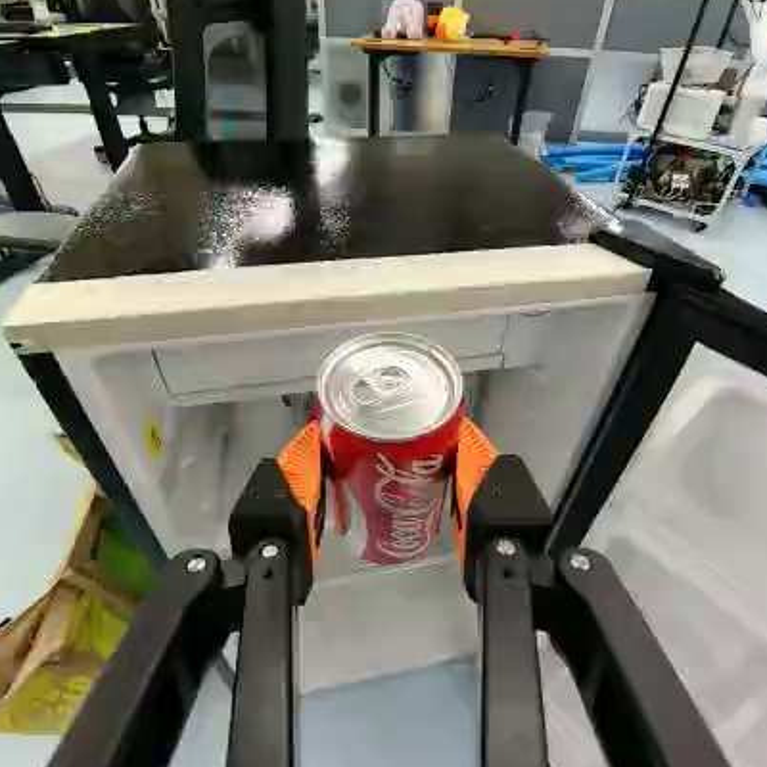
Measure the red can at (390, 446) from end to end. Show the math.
Real span ≈ 10.4 cm
Edges: (390, 334), (390, 562)
Apparent span = 562 - 334 = 228 px
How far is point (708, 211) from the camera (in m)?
2.32
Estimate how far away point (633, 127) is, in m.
2.38
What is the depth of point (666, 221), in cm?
246.6
